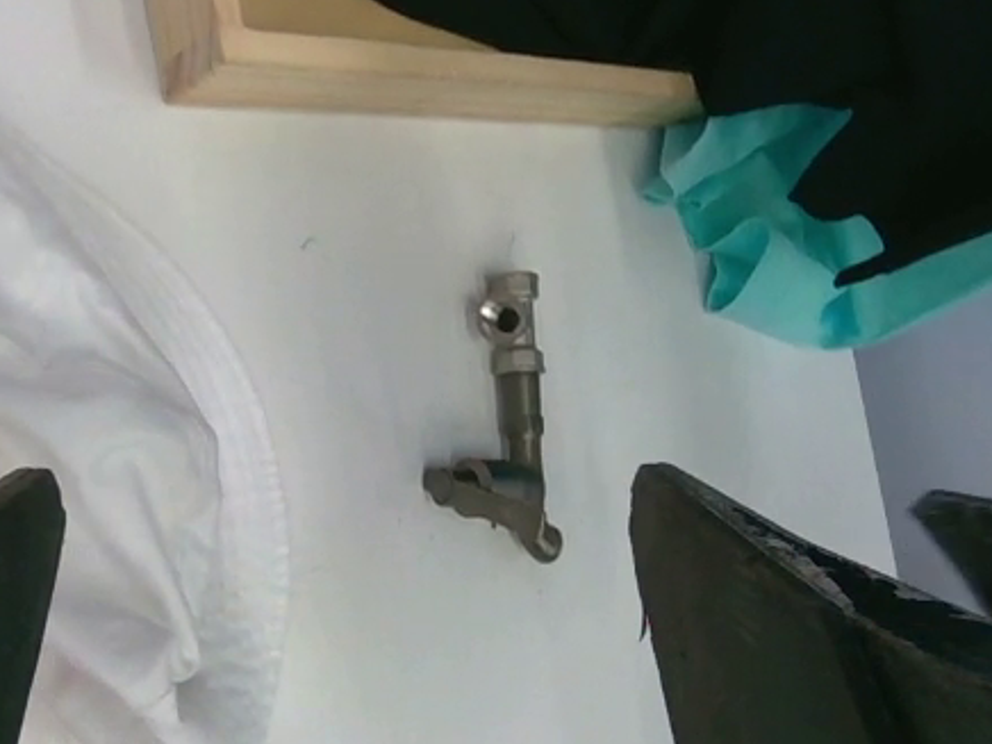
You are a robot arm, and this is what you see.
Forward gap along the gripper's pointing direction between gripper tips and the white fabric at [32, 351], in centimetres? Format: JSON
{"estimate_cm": 11.5}

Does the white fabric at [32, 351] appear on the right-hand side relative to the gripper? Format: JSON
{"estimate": false}

